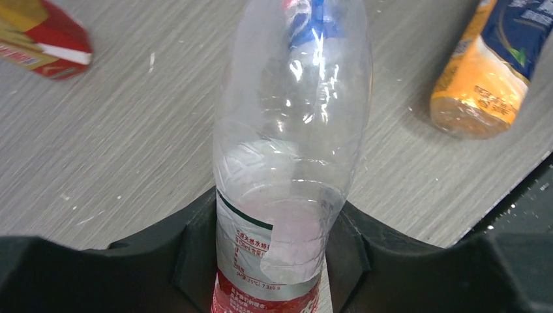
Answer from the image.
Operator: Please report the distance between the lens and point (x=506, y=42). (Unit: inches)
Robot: Approximately 9.4 inches
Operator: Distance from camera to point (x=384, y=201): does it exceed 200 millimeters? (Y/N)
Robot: Y
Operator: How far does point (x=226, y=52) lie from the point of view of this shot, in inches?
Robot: Approximately 12.5 inches
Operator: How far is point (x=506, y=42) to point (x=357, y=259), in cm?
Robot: Approximately 27.2 centimeters
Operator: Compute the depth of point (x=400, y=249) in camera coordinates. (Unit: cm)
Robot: Approximately 6.6 centimeters
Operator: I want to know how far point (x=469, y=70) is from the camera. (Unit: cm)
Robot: Approximately 23.9 centimeters
